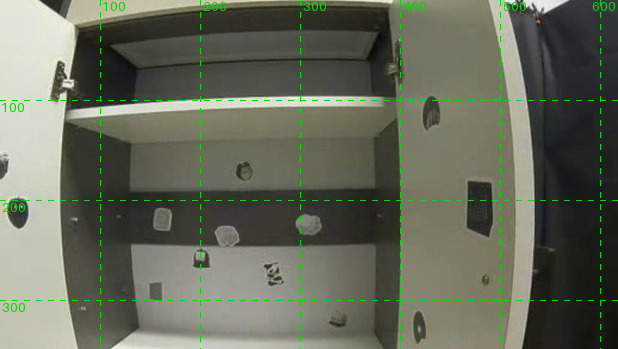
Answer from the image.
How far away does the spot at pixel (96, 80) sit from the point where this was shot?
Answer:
19.2 in
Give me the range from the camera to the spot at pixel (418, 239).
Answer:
13.9 in
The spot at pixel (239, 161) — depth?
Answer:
25.8 in
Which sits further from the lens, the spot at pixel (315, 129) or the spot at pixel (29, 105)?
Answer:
the spot at pixel (315, 129)
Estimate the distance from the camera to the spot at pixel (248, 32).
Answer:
20.0 in
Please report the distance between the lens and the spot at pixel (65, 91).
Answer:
15.6 in
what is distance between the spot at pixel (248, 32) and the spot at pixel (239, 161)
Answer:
10.0 in
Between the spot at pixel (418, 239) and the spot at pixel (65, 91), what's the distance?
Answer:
17.8 in
